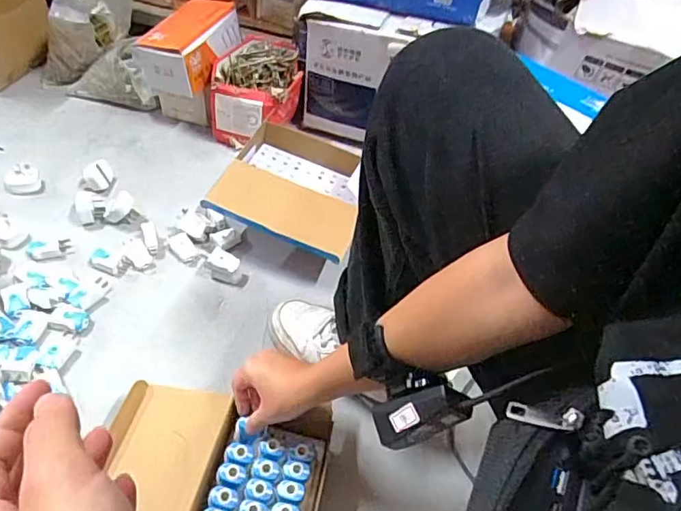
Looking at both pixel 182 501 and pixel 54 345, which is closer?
pixel 182 501

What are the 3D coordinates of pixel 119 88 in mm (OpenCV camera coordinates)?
(-418, -315, 972)

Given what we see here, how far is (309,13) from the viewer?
0.85 metres

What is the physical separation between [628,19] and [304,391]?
0.68m

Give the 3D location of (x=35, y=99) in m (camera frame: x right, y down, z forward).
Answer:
(-0.600, -0.307, 0.998)

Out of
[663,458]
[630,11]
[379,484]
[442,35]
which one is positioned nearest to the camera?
[663,458]

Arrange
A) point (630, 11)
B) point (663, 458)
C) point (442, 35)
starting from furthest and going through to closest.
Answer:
1. point (630, 11)
2. point (442, 35)
3. point (663, 458)

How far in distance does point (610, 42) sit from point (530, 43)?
10.3 centimetres

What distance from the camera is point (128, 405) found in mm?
570

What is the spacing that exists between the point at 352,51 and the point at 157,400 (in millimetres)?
604

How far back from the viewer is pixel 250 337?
0.71m

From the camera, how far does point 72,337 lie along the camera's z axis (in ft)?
2.16

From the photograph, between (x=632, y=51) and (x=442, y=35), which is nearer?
(x=442, y=35)

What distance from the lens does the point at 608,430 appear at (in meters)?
0.27

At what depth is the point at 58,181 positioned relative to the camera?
854 mm

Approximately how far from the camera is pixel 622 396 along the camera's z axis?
263mm

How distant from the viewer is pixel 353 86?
0.91 m

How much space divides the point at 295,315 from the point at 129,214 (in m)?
0.32

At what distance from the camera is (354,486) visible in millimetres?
605

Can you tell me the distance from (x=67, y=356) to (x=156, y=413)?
0.16 m

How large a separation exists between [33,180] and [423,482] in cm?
72.2

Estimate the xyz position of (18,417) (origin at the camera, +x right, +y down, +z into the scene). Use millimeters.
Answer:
(-123, 62, 196)

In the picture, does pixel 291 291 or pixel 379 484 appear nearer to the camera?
pixel 379 484
